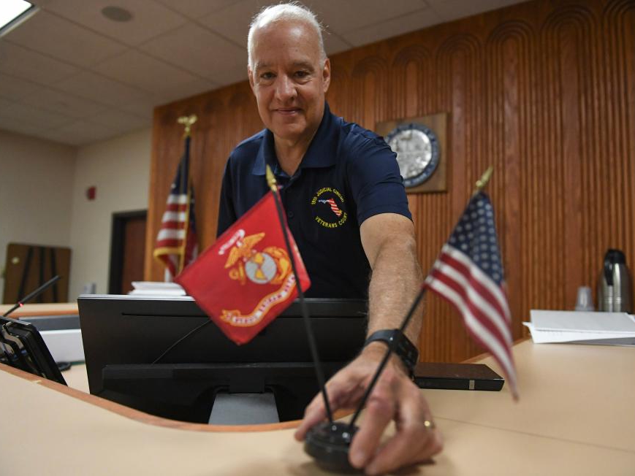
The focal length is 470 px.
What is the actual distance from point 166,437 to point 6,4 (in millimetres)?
3851

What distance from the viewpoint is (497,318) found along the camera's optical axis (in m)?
0.50

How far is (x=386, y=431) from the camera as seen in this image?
588 millimetres

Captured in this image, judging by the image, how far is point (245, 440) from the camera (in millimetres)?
578

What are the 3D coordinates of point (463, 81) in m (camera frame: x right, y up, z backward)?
(1.02, 1.10, -3.25)

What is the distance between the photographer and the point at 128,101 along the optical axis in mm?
5074

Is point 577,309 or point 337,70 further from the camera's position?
point 337,70

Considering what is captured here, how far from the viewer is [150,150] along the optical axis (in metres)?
5.73

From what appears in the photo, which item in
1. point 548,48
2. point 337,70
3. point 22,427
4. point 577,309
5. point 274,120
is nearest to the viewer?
point 22,427

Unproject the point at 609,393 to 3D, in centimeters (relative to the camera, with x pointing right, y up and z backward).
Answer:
(54, -29, -85)

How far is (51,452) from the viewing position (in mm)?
540

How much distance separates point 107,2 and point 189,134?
161 centimetres

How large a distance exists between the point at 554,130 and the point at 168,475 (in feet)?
10.1

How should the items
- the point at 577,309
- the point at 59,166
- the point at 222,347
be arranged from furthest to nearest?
the point at 59,166 > the point at 577,309 > the point at 222,347

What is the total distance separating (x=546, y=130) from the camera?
294 cm

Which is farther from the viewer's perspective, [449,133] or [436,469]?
[449,133]

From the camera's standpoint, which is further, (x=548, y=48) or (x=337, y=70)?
(x=337, y=70)

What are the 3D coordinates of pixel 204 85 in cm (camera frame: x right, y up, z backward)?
(-110, 149, -458)

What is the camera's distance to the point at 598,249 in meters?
2.75

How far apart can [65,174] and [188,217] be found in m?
3.46

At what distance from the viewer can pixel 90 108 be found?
527cm

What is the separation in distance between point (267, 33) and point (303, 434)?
38.9 inches

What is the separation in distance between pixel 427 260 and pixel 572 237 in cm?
93
